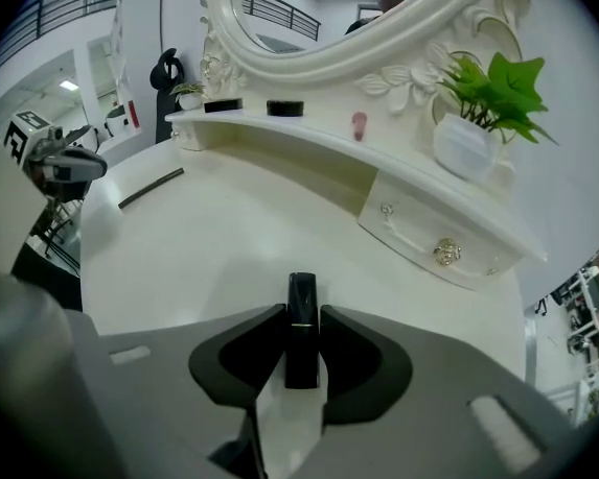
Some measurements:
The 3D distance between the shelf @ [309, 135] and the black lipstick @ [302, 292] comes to 13.7 centimeters.
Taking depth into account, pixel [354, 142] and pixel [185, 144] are 41.8 centimeters apart.
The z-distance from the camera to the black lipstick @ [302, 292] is 11.1 centimeters.
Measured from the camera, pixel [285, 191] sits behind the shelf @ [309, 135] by 8.4 centimeters.
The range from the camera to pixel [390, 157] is 9.8 centimeters.
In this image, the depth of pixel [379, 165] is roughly 10.3 centimeters.
